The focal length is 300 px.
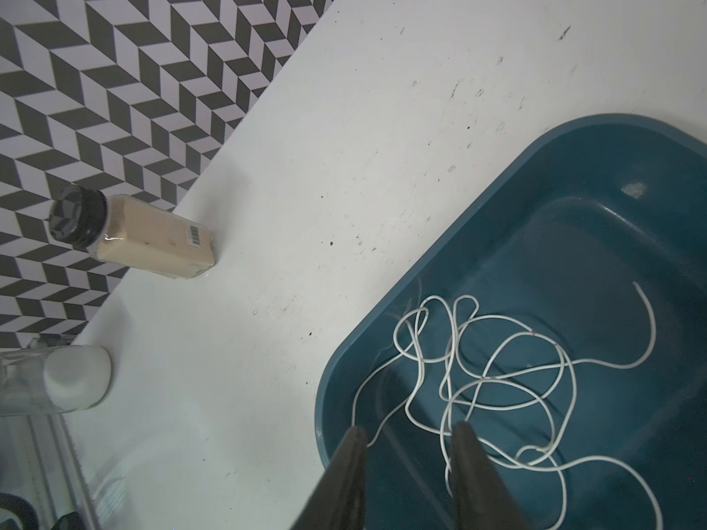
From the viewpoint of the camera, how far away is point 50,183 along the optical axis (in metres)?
0.363

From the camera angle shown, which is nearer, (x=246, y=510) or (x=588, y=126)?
(x=588, y=126)

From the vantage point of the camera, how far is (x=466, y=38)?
0.276 meters

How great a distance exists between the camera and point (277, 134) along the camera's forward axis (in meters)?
0.369

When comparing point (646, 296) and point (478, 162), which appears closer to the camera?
point (646, 296)

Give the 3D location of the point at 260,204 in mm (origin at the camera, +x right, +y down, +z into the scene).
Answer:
(-97, -61, 341)

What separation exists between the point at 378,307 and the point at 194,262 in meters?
0.236

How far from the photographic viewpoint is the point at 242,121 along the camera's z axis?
417mm

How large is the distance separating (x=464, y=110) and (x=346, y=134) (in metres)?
0.118

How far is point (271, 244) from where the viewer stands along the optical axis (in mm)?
315

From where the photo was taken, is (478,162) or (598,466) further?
(478,162)

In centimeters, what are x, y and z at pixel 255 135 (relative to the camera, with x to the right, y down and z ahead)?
(-11.6, -14.8, 38.9)

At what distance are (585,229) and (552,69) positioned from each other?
13.8 cm

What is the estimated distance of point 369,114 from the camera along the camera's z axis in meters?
0.305

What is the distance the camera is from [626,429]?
14.6 cm

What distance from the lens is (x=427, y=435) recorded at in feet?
0.642

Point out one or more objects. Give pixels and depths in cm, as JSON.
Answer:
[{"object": "blue tub", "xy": [587, 122], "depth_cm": 15.2}]

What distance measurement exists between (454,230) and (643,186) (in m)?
0.116
